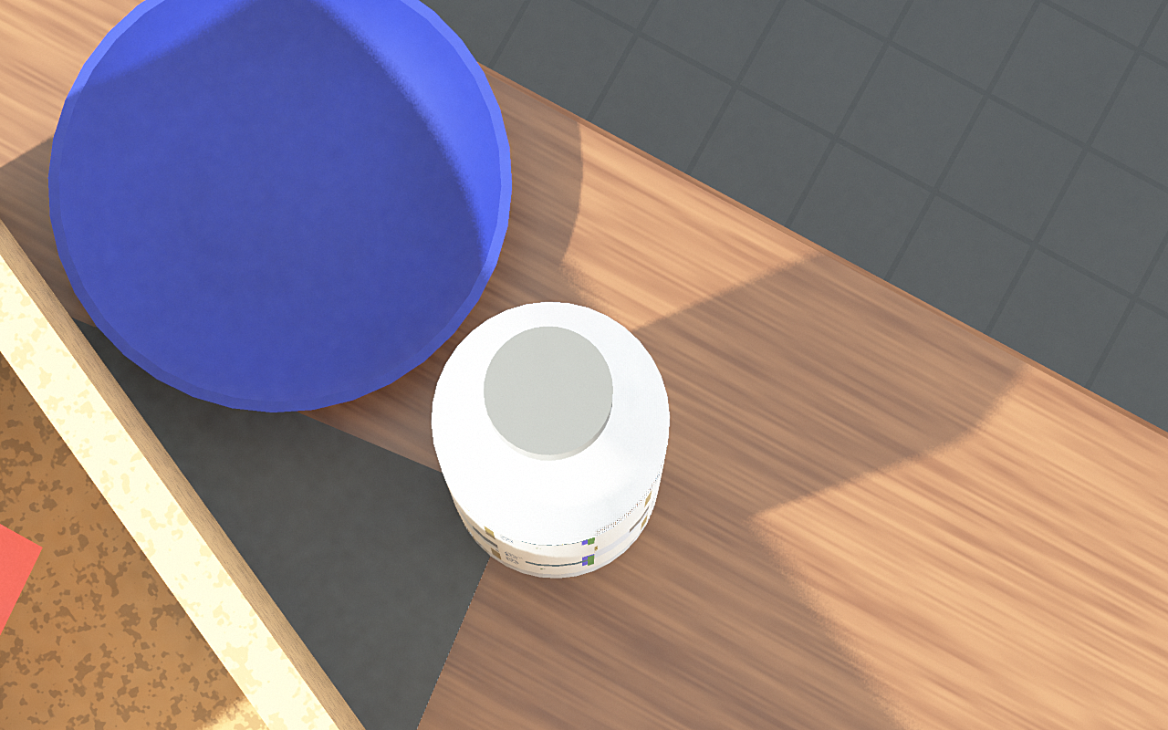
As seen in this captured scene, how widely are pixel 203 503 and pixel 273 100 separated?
4.58 inches

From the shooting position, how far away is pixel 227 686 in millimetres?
1011

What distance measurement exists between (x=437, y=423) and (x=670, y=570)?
15.0 centimetres

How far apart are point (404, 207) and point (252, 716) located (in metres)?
0.15

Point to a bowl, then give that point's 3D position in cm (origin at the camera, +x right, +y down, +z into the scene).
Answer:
(279, 194), at (-8.6, -4.8, 102.8)

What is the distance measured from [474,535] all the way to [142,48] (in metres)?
0.17

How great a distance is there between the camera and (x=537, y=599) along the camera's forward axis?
101.8 cm

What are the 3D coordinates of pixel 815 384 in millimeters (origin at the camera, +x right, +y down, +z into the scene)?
(65, 6, 1026)

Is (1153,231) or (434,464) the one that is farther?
(1153,231)

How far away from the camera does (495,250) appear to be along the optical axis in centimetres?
100.1

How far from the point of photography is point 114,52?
1.01m

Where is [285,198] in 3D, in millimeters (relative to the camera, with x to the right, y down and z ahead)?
(-85, -47, 1028)

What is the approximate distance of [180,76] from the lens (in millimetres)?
1027

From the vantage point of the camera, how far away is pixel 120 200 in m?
1.02

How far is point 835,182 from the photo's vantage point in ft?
5.82

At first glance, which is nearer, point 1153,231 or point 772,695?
point 772,695

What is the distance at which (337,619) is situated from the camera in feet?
3.33

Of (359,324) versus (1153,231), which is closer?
(359,324)
